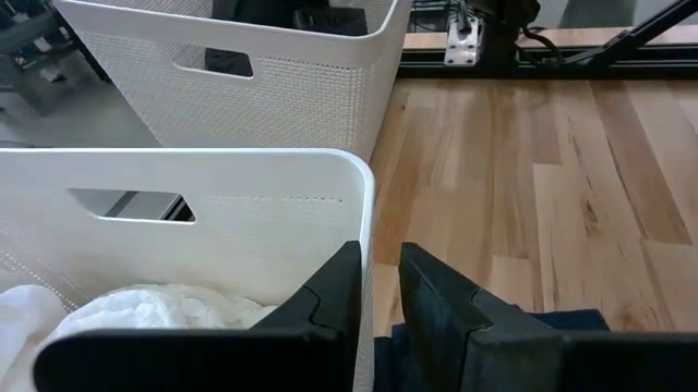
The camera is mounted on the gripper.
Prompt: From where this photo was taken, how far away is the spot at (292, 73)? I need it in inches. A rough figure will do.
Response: 11 inches

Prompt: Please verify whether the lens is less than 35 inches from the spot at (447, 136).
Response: Yes

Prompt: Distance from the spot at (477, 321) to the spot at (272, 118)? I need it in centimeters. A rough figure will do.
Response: 31 centimeters

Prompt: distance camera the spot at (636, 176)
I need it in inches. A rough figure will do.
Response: 15 inches

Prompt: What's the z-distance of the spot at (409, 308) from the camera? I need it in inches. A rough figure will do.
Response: 4 inches

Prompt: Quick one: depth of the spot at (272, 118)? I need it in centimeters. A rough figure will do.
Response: 34 centimeters

